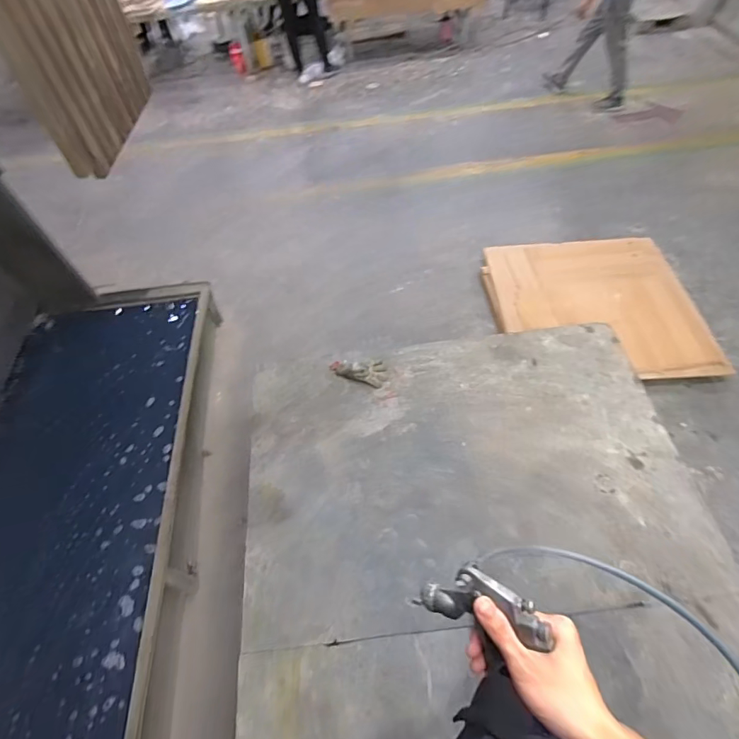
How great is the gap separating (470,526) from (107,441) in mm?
1702

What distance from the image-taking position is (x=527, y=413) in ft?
5.159

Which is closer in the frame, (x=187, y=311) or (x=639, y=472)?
(x=639, y=472)

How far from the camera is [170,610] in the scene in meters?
1.840

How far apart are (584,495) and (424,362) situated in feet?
2.455

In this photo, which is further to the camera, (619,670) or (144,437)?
(144,437)

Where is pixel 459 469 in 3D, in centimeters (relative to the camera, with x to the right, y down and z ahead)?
(31.0, 34.6, 149.4)

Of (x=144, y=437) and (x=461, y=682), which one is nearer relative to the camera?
(x=461, y=682)

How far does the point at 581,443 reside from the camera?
1.571 metres

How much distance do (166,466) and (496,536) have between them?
4.657ft

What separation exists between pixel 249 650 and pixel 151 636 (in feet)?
1.728

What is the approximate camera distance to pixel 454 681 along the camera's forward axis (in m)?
1.178

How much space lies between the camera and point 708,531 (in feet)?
4.674

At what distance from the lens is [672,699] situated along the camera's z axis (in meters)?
1.137

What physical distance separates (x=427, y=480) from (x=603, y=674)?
2.309 feet

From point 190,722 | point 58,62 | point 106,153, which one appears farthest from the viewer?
point 190,722

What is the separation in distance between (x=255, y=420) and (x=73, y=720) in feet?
3.687

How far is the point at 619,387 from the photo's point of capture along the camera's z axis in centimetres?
171.4

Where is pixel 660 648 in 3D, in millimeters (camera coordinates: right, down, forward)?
(820, 788, 1228)

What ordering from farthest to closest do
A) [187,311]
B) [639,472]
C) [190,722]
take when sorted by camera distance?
1. [187,311]
2. [190,722]
3. [639,472]

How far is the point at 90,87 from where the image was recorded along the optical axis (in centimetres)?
122.2

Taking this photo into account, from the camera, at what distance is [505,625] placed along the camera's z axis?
395mm

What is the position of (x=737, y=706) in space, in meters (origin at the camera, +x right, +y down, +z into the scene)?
(0.946, 0.866, 1.122)
